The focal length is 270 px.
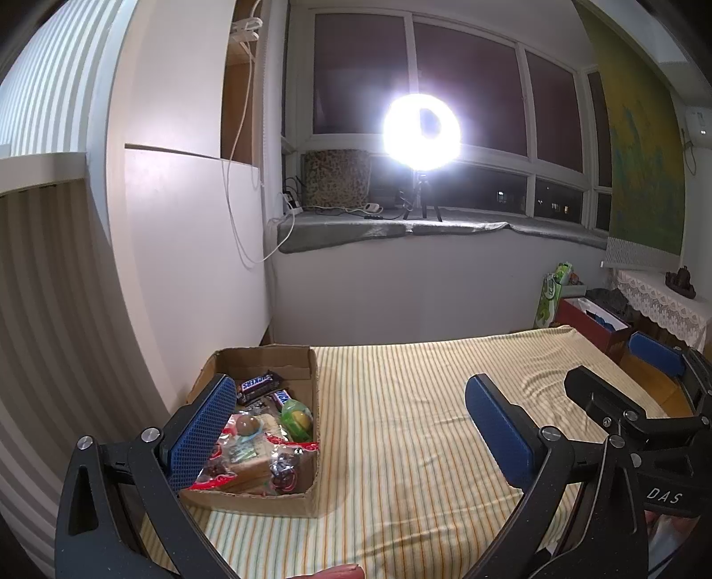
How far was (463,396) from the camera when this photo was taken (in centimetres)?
38.0

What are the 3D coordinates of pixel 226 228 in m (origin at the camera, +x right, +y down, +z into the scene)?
(-0.274, -0.149, 0.542)

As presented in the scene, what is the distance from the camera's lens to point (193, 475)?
0.07m

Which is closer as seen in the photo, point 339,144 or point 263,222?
point 263,222

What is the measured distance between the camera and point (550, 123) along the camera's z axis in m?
1.30

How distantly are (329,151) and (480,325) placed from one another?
1.16 m

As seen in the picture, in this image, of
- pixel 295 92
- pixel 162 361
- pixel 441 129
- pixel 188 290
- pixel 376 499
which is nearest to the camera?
pixel 376 499

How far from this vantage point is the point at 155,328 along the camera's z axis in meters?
0.29

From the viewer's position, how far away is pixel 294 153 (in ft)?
4.47

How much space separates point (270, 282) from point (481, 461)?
79.8cm

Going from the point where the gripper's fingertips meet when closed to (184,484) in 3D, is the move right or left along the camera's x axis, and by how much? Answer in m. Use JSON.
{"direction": "left", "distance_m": 0.053}

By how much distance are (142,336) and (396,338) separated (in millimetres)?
859

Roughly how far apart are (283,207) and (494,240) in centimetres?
84.8

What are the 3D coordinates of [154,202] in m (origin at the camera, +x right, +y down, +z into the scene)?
(-0.260, -0.125, 0.278)

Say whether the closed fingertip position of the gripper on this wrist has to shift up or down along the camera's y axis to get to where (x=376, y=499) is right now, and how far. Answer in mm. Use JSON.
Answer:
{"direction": "down", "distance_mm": 179}

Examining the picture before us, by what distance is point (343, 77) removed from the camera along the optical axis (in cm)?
123.1

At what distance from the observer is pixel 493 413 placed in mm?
82

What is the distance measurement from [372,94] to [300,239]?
112.9 centimetres

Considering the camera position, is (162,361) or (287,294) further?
(287,294)

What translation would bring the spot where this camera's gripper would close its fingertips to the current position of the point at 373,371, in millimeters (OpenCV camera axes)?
(36, 90, 321)

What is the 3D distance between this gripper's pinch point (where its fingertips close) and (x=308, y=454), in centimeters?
15.9

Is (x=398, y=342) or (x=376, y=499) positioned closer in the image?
(x=376, y=499)

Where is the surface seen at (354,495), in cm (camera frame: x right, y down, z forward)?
(0.3, 21.2, 23.8)

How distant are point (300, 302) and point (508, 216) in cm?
139.5

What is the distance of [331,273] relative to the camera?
0.89 m

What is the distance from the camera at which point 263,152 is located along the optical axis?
74.5 centimetres

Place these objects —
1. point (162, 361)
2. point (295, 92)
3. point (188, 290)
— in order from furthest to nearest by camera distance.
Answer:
point (295, 92), point (188, 290), point (162, 361)
